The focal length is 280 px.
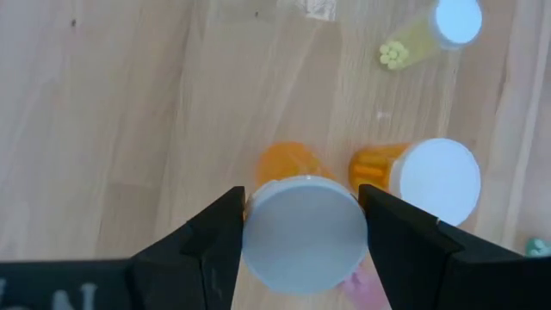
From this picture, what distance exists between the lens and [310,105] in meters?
0.20

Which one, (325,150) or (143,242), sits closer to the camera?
(325,150)

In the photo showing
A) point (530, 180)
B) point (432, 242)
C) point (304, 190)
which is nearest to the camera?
point (432, 242)

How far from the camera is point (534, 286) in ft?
0.13

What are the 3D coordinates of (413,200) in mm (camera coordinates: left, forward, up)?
(-68, 135, -23)

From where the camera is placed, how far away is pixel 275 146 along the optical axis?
7.46 inches

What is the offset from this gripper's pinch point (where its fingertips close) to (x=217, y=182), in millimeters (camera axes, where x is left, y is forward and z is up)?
(48, 75, 0)

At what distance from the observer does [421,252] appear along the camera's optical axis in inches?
2.54

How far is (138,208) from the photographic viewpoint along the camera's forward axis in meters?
0.22

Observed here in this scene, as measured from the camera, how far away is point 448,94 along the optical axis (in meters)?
0.21

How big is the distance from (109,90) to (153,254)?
0.20 metres

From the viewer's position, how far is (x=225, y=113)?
0.19m

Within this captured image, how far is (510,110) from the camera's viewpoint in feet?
0.89

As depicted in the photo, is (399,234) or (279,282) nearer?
(399,234)

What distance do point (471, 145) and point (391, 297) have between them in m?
0.25

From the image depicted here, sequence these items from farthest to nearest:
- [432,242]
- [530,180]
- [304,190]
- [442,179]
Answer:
[530,180] > [442,179] > [304,190] > [432,242]

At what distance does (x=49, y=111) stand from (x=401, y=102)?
26.4 cm

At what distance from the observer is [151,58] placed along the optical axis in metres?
0.22

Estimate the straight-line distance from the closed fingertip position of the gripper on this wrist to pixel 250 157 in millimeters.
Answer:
85

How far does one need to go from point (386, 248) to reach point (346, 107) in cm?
13.6

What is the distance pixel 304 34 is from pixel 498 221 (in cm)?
26.0

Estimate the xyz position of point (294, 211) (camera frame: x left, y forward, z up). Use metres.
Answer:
(-0.006, 0.093, -0.019)

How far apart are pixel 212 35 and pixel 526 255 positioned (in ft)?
1.16

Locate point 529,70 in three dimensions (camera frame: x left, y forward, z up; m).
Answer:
(-0.254, 0.275, 0.083)

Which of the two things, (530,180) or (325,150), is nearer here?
(325,150)

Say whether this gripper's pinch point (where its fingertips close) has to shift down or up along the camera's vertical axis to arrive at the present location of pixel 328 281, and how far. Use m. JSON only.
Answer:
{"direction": "down", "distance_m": 0.026}

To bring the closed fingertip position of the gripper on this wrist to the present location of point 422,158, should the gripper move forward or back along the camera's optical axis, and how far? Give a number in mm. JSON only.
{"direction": "forward", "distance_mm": 27}
